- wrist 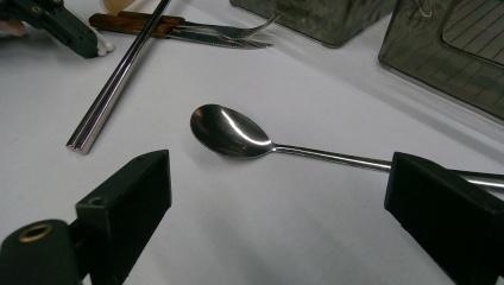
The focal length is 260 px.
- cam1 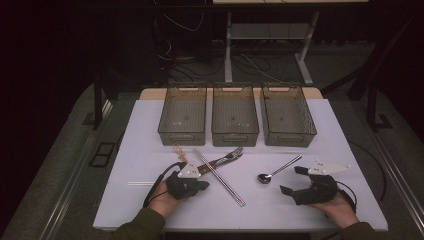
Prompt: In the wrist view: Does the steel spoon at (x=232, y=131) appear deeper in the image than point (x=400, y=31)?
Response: No.

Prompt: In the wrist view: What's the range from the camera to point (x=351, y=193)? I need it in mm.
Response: 133 mm.

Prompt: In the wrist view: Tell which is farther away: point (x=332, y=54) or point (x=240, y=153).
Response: Point (x=332, y=54).

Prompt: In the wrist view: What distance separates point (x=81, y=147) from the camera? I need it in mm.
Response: 169 mm.

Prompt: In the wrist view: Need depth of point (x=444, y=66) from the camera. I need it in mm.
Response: 168 mm.

